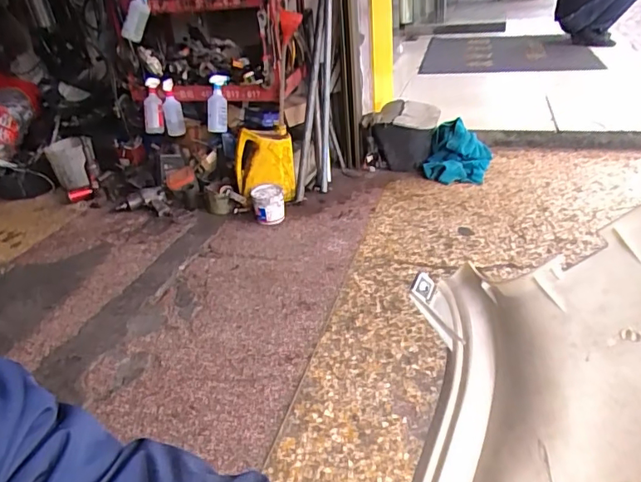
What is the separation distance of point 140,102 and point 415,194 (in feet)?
3.902

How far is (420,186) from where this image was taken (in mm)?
2152

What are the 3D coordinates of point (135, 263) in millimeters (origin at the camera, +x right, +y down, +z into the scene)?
(-635, 76, 1768)

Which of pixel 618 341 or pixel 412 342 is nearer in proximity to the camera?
pixel 618 341

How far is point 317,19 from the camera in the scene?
7.137 ft

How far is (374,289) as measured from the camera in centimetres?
151.4

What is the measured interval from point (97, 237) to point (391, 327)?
1.228 meters

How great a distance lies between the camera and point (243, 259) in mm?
1713

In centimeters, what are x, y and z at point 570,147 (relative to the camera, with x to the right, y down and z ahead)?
(117.2, -43.7, 240.8)

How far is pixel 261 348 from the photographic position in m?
1.312

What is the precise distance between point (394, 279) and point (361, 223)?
1.242 feet

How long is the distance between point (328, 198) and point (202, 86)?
679mm

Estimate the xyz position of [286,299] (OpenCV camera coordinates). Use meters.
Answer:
(-0.100, 0.170, 1.494)

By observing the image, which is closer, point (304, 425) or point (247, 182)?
point (304, 425)

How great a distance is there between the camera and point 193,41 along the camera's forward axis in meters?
2.269

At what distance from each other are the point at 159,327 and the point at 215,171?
929 millimetres

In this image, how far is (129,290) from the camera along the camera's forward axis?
1.582m

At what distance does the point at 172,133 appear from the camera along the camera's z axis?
2.147 meters

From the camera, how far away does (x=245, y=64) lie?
2.094 metres

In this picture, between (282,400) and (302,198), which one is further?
(302,198)

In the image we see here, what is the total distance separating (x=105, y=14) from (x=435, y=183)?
1.540m

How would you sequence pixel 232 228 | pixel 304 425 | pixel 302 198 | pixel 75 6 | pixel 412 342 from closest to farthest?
pixel 304 425 → pixel 412 342 → pixel 232 228 → pixel 302 198 → pixel 75 6

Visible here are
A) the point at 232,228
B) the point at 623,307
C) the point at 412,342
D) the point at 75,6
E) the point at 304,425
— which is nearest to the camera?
the point at 623,307
